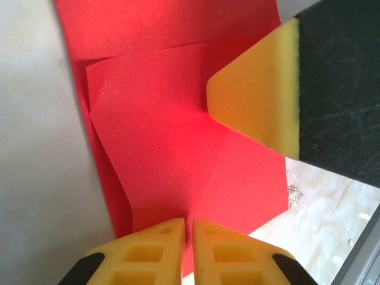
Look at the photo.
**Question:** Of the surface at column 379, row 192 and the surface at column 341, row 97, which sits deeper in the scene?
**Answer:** the surface at column 379, row 192

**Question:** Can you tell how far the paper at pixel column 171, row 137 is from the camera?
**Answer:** 8.8 cm

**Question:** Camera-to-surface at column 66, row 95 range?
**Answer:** 6.7 cm

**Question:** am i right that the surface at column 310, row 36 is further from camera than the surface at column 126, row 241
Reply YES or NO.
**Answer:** NO

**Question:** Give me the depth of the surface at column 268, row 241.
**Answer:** 12.9 cm

